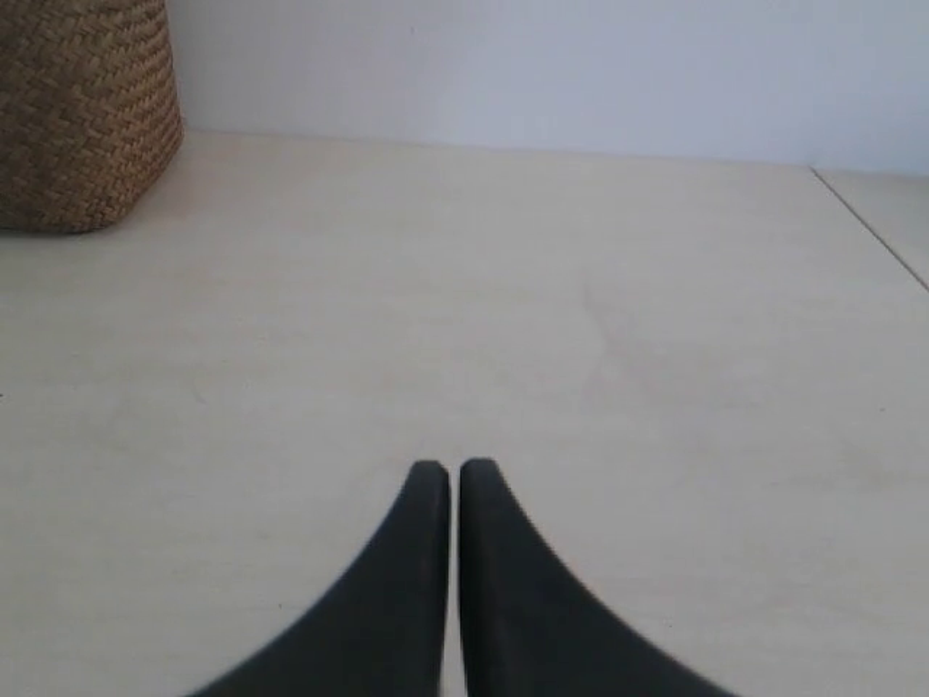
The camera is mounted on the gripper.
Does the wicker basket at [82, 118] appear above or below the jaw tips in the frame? above
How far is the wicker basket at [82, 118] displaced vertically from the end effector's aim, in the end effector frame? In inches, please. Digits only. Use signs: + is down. -1.3
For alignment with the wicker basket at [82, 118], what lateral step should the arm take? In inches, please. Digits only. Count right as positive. -9.1
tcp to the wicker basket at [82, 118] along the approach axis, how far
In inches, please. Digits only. 14.4
